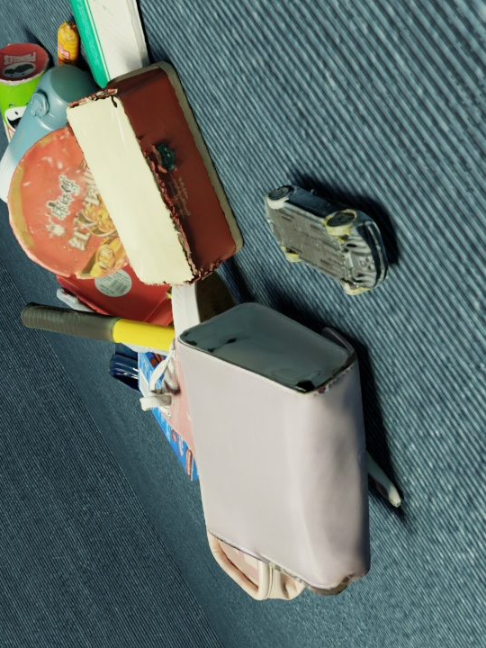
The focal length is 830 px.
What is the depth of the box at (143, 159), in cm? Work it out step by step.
Endpoints: (115, 78), (197, 278)
Actual span ~ 17.7 cm
Span in the image = sqrt((197 - 115)**2 + (278 - 78)**2) = 216 px
Distance = focal length * actual span / span in the image = 830 * 17.7 / 216 = 68.0 cm
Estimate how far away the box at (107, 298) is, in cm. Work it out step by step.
Endpoints: (56, 278), (171, 301)
Actual span ~ 14.3 cm
Span in the image = sqrt((171 - 56)**2 + (301 - 278)**2) = 117 px
Distance = focal length * actual span / span in the image = 830 * 14.3 / 117 = 101.4 cm
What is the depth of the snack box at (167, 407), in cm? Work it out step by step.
Endpoints: (164, 354), (192, 480)
Actual span ~ 15.5 cm
Span in the image = sqrt((192 - 164)**2 + (480 - 354)**2) = 129 px
Distance = focal length * actual span / span in the image = 830 * 15.5 / 129 = 99.7 cm
